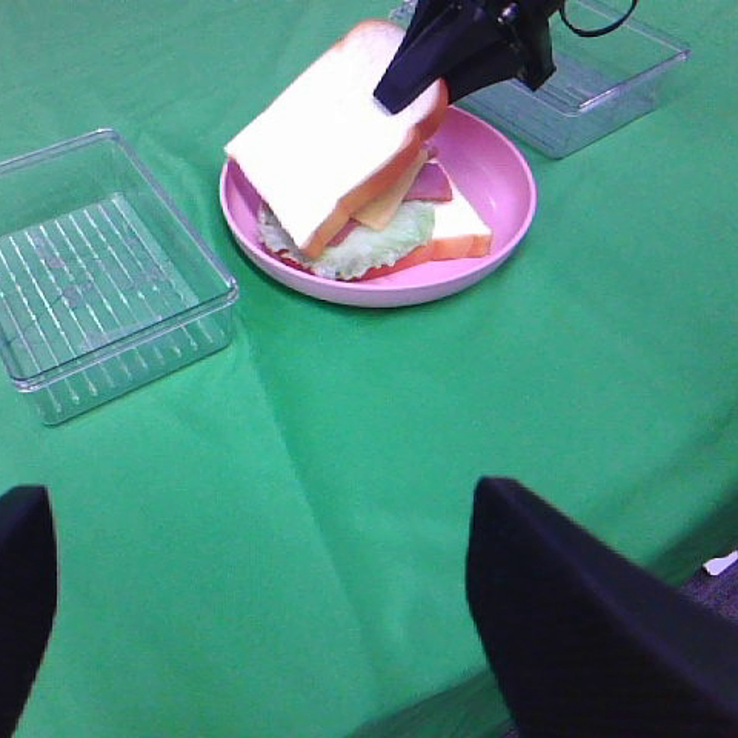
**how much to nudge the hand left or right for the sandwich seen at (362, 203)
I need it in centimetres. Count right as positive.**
+6.9

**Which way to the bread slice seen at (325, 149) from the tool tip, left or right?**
right

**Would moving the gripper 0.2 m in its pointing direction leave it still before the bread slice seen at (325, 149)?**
yes

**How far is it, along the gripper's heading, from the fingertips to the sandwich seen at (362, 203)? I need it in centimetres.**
36.3

